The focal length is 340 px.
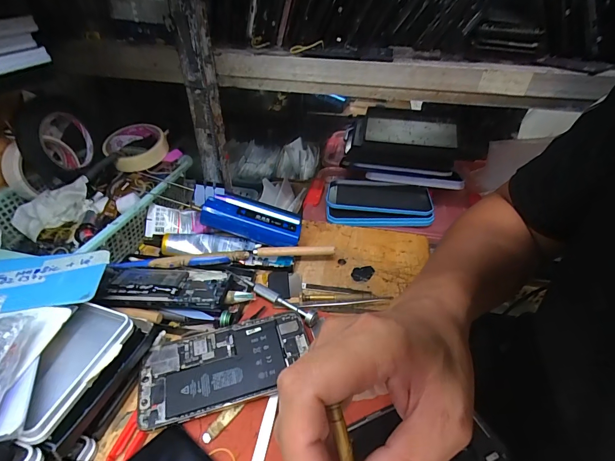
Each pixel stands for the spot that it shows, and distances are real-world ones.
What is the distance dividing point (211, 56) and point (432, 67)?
0.245m

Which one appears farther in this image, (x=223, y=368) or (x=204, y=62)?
(x=204, y=62)

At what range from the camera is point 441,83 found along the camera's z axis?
14.44 inches

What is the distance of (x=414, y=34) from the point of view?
15.94 inches

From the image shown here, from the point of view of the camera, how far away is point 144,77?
421mm

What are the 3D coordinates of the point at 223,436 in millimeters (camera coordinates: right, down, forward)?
(-70, 171, 280)

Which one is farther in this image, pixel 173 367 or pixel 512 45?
pixel 512 45

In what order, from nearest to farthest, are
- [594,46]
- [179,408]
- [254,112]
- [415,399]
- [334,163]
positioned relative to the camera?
[415,399] → [179,408] → [594,46] → [334,163] → [254,112]

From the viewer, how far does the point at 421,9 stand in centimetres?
38.6

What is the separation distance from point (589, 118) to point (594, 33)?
146mm

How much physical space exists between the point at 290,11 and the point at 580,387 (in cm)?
44.7

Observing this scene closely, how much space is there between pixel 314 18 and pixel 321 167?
35.6 cm

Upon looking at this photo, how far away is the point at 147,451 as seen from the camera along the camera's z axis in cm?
25.2

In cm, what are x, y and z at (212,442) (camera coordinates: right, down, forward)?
(-7.7, 17.3, 27.5)

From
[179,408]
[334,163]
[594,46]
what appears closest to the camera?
[179,408]

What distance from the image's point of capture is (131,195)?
1.455ft

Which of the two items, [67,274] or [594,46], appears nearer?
[67,274]

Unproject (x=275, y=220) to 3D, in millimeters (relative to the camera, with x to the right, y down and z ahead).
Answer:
(-43, -13, 447)

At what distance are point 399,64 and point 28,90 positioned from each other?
1.520ft

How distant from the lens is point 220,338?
334mm

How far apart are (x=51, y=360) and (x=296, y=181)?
1.818ft

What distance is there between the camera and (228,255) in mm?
420

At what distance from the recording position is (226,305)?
0.384 meters
